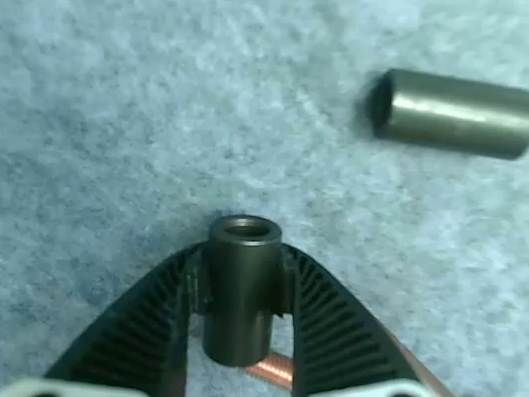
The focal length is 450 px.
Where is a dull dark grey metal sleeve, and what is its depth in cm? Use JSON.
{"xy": [240, 291], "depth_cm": 10.7}
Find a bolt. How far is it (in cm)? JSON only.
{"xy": [270, 368], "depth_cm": 14.0}
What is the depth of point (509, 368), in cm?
14.6
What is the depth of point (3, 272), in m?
0.136
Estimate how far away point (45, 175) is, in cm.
12.4
